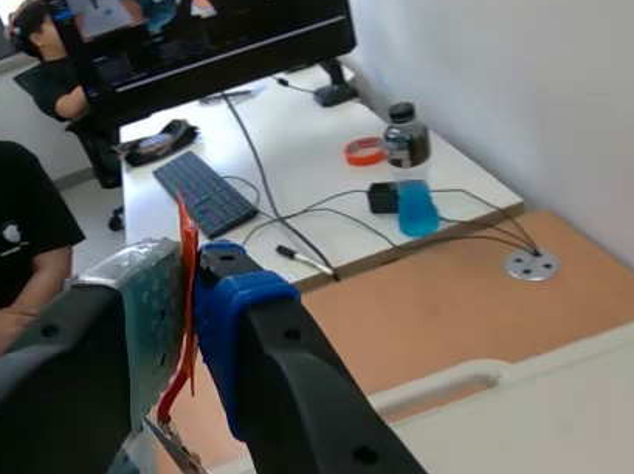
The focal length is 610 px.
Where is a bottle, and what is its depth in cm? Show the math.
Position in the image: (405, 137)
Edge pixels: (392, 171), (429, 167)
Size in pixels = sqrt((429 - 392)^2 + (171 - 167)^2) = 37 px
True size: about 5.8 cm
Distance = focal length * true size / size in pixels = 610 * 5.8 / 37 = 95.6 cm
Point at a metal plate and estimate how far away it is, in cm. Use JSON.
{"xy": [523, 265], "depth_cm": 89.2}
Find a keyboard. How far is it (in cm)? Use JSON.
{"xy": [216, 206], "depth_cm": 125.4}
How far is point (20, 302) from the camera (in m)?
1.222
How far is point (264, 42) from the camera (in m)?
1.305
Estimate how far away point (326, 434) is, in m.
0.068
